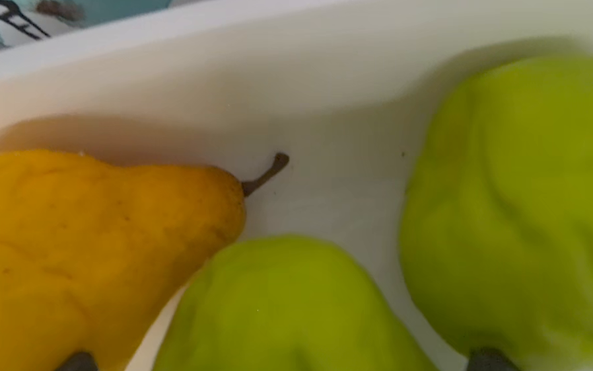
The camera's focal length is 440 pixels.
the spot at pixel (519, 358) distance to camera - 0.100 m
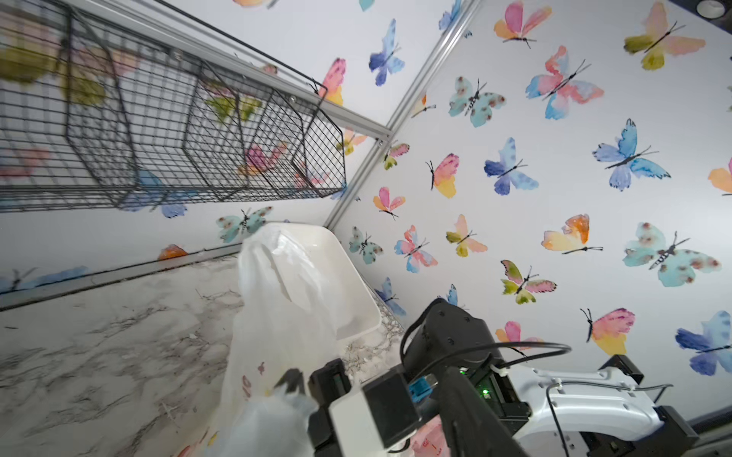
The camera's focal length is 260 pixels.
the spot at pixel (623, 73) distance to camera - 0.561 m
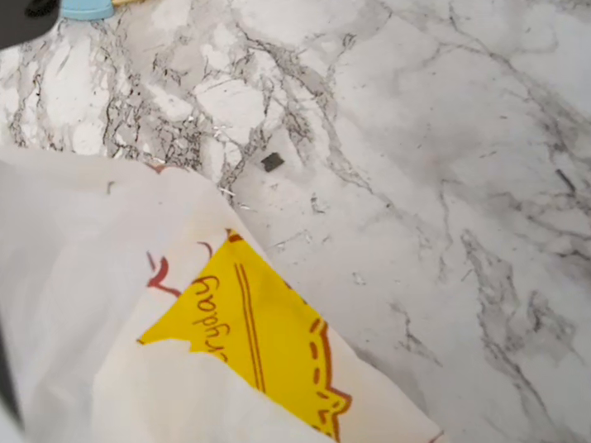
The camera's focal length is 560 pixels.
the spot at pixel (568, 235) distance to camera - 0.362 m
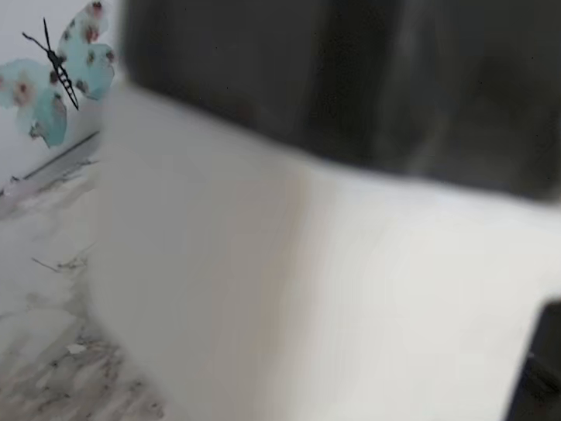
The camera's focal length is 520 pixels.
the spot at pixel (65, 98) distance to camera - 0.599 m
